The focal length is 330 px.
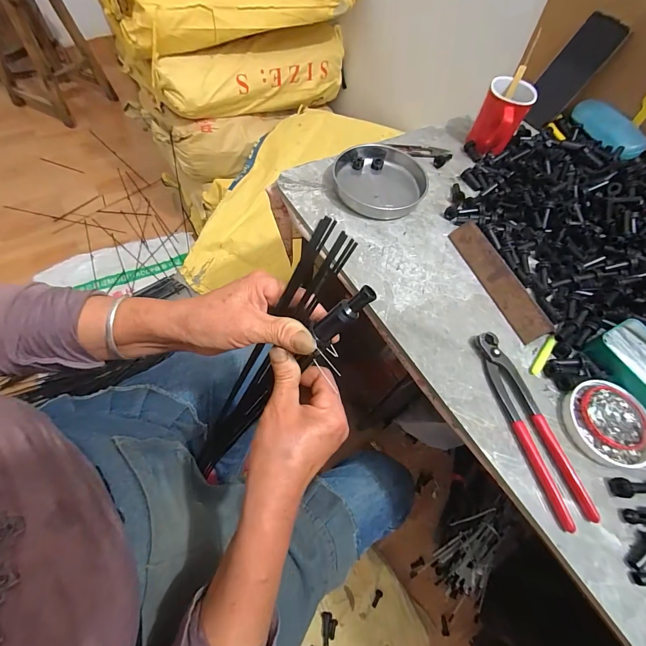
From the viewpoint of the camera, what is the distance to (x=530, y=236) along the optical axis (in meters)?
0.484

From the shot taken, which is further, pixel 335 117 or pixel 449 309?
pixel 335 117

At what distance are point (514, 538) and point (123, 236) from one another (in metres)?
1.885

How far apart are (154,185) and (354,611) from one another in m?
1.884

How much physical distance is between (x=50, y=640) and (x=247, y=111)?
1229 millimetres

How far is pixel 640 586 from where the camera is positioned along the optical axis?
299 millimetres

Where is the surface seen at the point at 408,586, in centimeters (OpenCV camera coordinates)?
(24.2, 74.6, 93.6)

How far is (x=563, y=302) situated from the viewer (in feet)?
1.410

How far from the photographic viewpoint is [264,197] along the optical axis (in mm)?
1063

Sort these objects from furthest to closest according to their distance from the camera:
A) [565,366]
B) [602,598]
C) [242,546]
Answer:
[565,366] > [602,598] > [242,546]

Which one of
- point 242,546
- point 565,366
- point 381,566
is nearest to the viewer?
point 242,546

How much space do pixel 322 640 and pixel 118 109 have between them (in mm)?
2863

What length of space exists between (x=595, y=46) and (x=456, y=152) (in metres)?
0.310

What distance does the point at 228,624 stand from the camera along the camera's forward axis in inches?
8.62

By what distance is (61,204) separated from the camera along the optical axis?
5.059 ft

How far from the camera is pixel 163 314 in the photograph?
271mm

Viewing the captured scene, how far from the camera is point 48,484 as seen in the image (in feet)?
0.767

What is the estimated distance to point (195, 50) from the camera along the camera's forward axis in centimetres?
92.1

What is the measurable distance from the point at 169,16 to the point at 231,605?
1.177m

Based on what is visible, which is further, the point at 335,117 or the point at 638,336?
the point at 335,117

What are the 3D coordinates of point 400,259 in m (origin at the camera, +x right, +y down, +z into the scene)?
(0.107, -0.088, 0.454)

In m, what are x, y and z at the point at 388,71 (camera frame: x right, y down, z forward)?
(0.242, -0.930, 1.221)

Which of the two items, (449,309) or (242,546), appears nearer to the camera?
(242,546)
